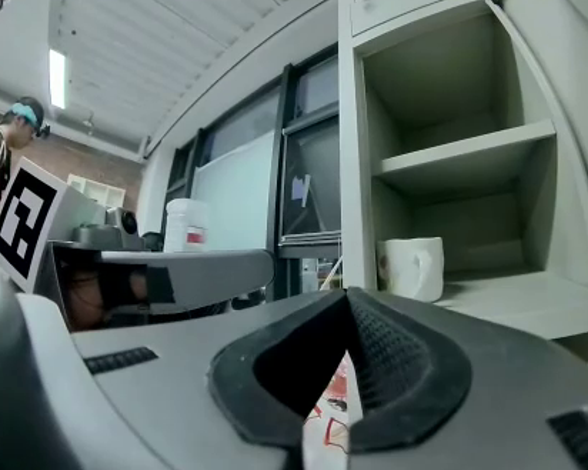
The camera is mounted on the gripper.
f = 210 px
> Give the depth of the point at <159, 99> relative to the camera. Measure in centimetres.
250.4 cm or so.
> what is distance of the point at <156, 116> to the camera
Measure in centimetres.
The camera is 290.8 cm from the point at <156, 116>.
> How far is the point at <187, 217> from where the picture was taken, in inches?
Maybe 52.3 in.
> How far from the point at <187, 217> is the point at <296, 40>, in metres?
Somewhere around 1.544 m.
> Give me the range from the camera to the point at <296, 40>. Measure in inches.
About 50.9 in from the camera.
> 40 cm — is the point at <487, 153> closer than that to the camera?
Yes
